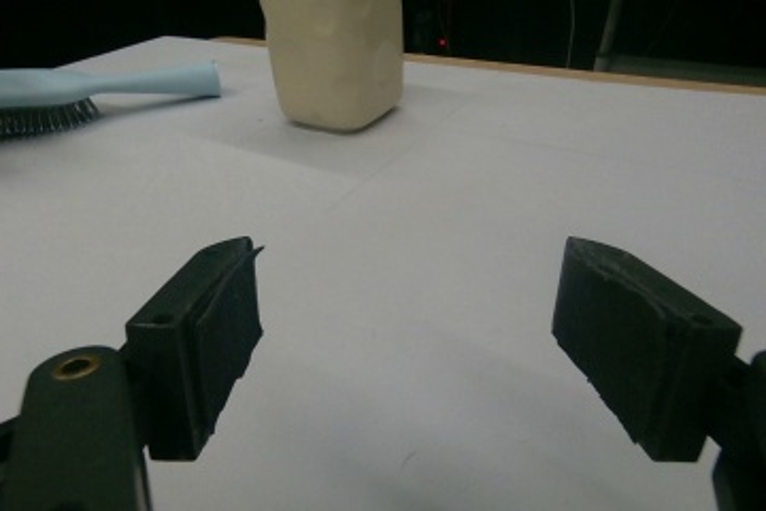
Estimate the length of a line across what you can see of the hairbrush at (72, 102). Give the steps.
Physical span ≈ 4.5 cm
Endpoints: (71, 70), (73, 125)
Span in the image = √((73 − 71)² + (125 − 70)²) = 55 px
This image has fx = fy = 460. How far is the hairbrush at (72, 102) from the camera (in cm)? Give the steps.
Distance = focal length × physical span / span in the image = 460 × 4.5 / 55 = 37.6 cm
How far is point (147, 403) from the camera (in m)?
0.069
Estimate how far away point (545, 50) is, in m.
1.578
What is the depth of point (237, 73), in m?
0.494
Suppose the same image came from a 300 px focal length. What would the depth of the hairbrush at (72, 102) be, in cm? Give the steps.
Distance = focal length × physical span / span in the image = 300 × 4.5 / 55 = 24.5 cm
